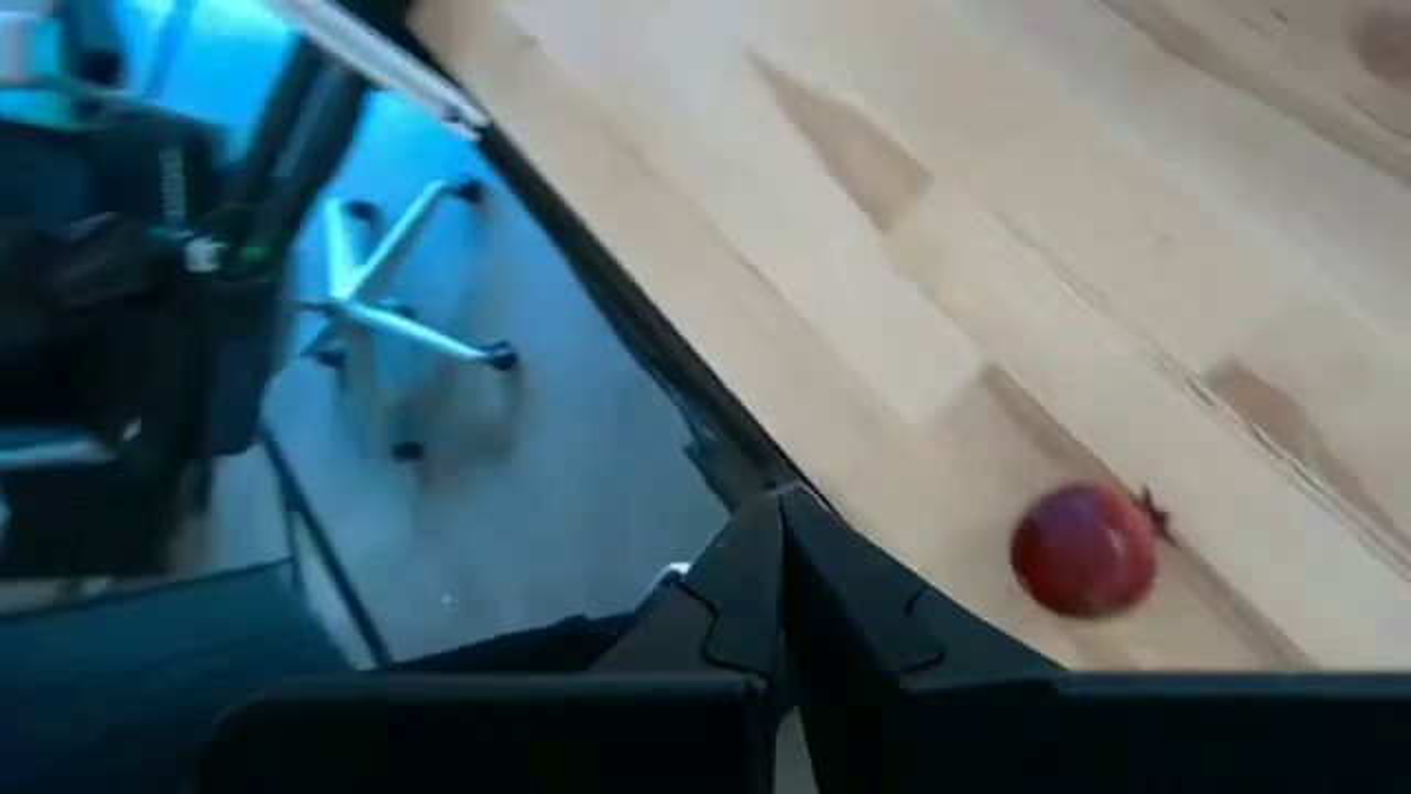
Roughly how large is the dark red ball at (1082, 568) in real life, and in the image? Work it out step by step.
Actual span ≈ 4.5 cm
Edges: (1077, 615), (1093, 484)
Span in the image = √((1093 − 1077)² + (615 − 484)²) = 132 px
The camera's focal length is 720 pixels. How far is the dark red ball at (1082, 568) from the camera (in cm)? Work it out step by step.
Distance = focal length × actual span ÷ span in the image = 720 × 4.5 ÷ 132 = 24.5 cm
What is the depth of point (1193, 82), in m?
0.25
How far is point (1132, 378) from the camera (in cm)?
26.3
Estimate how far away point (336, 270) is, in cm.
160.3
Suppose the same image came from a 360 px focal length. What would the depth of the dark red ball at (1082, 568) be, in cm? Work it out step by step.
Distance = focal length × actual span ÷ span in the image = 360 × 4.5 ÷ 132 = 12.3 cm
